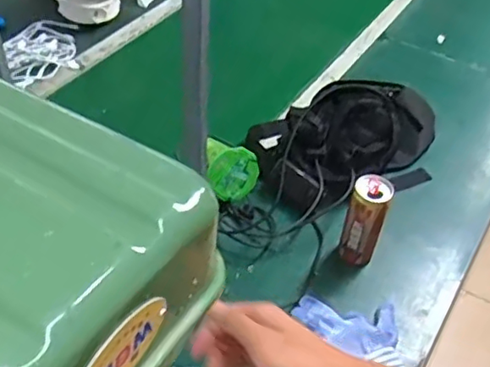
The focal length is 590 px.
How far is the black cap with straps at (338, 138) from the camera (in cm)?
105.6
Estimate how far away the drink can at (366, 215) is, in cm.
88.3
